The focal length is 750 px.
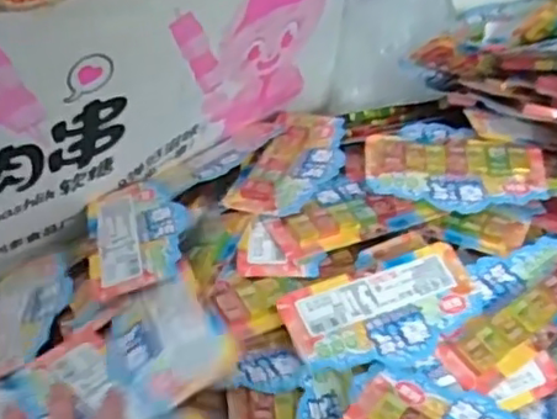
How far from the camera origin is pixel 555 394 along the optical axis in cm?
52.6

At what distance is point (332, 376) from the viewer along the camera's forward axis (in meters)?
0.525

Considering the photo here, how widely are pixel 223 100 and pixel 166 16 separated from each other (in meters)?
0.141

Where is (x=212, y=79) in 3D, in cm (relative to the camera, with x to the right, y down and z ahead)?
(-5.4, -10.5, 61.3)

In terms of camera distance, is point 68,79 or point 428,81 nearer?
point 68,79

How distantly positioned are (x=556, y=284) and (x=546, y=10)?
1.005 ft

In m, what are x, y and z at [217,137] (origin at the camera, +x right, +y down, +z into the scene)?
(-0.056, -0.066, 0.688)

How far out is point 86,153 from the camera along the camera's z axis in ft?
1.905

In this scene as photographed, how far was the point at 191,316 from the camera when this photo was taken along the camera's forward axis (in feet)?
1.620

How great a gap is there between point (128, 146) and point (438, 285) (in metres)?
0.269

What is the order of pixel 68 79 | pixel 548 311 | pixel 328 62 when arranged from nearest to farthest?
pixel 68 79
pixel 548 311
pixel 328 62

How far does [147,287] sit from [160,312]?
0.028m

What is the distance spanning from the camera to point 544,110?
619 mm

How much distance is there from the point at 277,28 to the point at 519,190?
23.7 centimetres

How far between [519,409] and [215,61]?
13.49 inches

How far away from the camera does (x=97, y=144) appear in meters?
0.582

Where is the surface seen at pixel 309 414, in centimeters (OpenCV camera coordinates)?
(2.1, 14.0, 50.7)

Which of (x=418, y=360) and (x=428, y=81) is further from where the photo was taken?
(x=428, y=81)

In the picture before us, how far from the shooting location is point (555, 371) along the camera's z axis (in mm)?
532

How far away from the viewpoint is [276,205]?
1.963 ft

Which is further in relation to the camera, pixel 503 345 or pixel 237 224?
pixel 237 224

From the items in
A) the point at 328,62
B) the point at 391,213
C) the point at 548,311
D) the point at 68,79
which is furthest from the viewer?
the point at 328,62

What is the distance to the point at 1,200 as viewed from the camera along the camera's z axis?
1.847 ft
